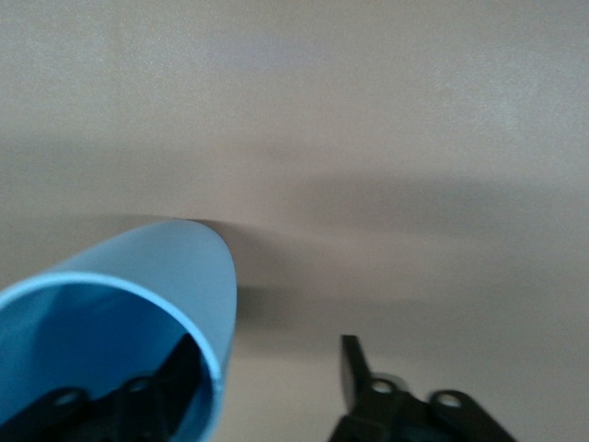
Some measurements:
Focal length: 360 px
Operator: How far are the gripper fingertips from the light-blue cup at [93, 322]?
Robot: approximately 8.5cm
